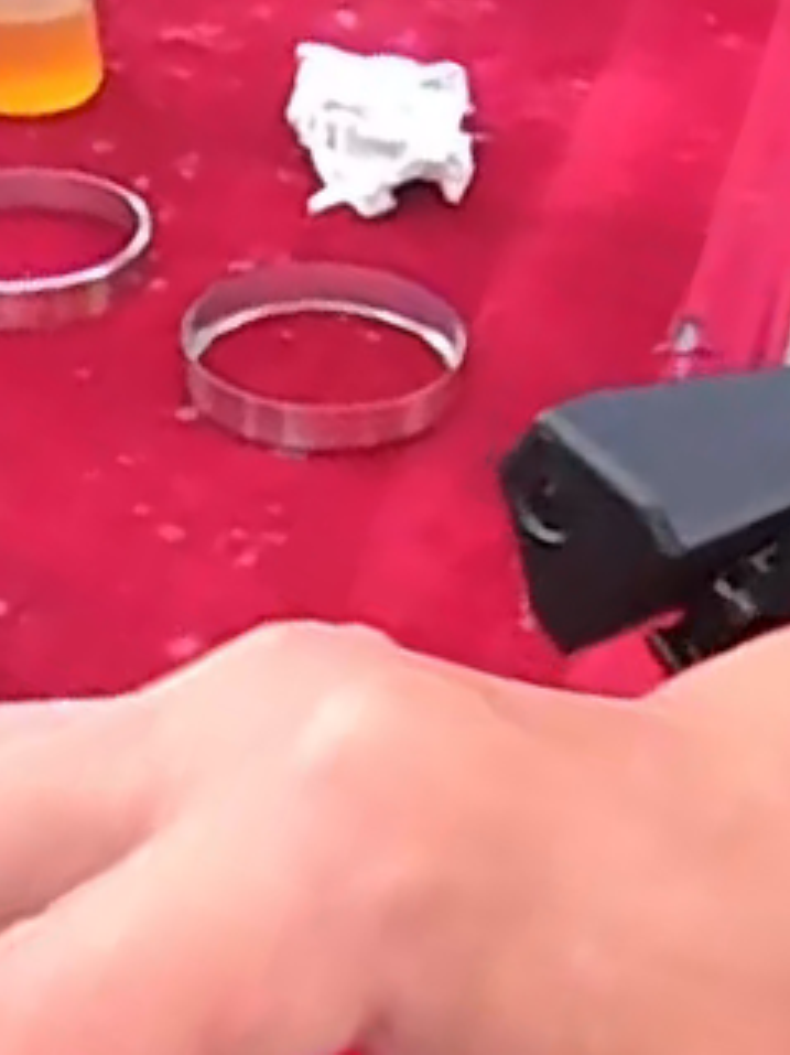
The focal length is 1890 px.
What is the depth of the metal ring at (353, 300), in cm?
49.3
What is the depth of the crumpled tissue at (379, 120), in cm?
60.0
